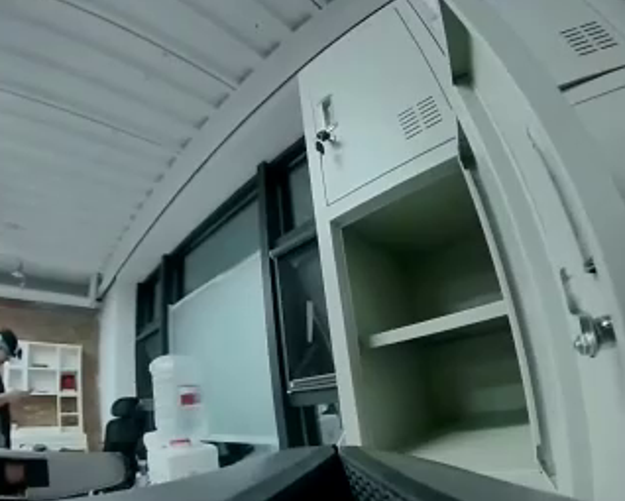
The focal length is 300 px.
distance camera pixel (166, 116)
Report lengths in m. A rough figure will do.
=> 2.02 meters, roughly.
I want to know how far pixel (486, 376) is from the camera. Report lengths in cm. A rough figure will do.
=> Around 62 centimeters.
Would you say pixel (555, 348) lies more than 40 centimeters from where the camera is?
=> No
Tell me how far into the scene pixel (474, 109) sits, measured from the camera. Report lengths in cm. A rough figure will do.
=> About 26 centimeters from the camera.
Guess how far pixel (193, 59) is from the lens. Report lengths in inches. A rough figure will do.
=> 66 inches.
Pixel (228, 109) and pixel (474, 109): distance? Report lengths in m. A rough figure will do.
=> It comes to 2.05 meters.
